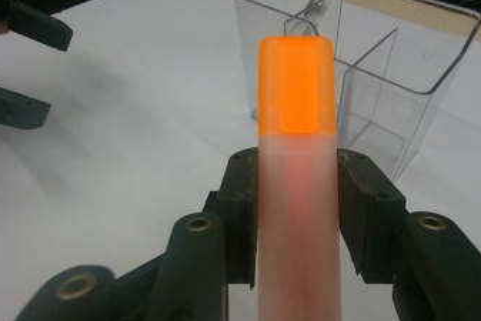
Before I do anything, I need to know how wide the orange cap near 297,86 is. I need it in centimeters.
2.3 cm.
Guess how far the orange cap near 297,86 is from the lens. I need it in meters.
0.094 m.
